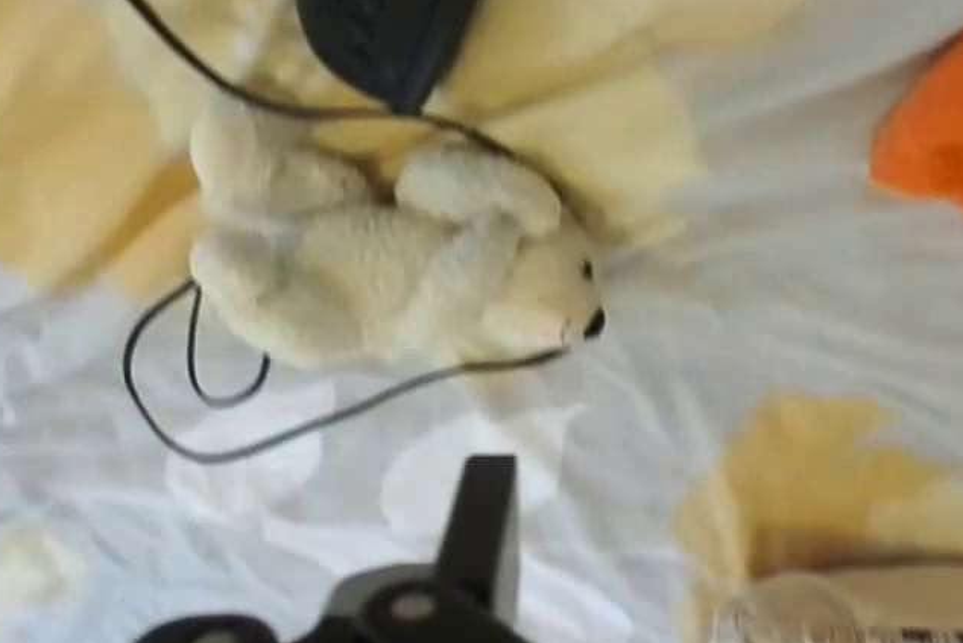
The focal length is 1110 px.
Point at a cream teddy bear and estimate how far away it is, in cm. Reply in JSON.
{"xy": [441, 274], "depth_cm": 48.2}
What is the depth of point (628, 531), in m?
0.689
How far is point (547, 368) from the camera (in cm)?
59.5
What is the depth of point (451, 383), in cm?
61.4
